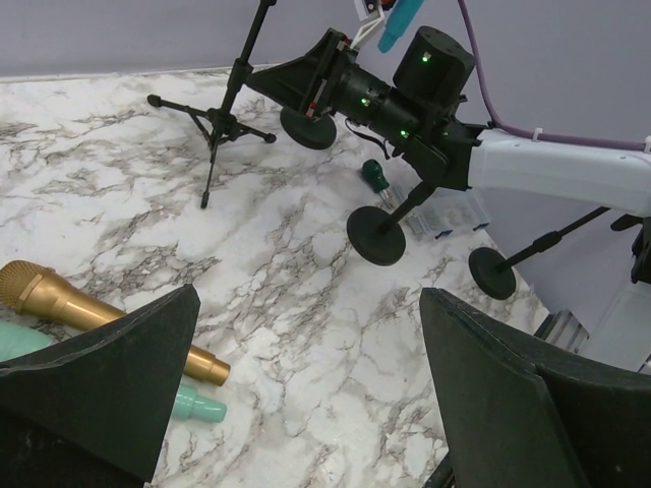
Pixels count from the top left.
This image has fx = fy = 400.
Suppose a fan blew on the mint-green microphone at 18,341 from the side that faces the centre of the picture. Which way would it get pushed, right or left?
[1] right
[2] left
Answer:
[2] left
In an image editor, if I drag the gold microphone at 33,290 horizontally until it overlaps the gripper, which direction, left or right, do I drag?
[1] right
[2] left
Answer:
[1] right
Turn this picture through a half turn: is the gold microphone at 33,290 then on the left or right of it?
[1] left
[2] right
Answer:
[2] right
